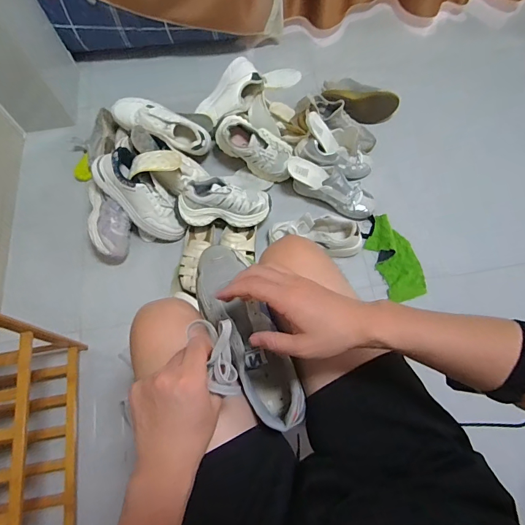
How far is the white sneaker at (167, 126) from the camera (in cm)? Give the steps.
Opposite edges: (112, 105), (212, 146)
Real size parallel to the image plane ≈ 31.8 cm
Size in the image = √((212 − 112)² + (146 − 105)²) = 108 px
Focal length ≈ 380 px
Depth = focal length × real size / size in the image = 380 × 31.8 / 108 = 111.9 cm
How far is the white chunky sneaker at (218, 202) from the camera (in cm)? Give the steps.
Opposite edges: (177, 201), (269, 203)
Real size parallel to the image plane ≈ 25.6 cm
Size in the image = √((269 − 177)² + (203 − 201)²) = 92 px
Depth = focal length × real size / size in the image = 380 × 25.6 / 92 = 105.7 cm
